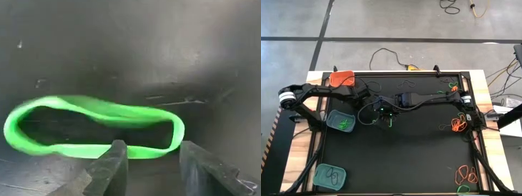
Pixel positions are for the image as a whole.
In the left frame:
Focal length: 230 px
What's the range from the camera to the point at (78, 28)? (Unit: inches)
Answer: 3.8 inches
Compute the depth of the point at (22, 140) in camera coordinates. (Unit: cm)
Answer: 10.1 centimetres
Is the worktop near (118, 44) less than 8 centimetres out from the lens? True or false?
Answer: false
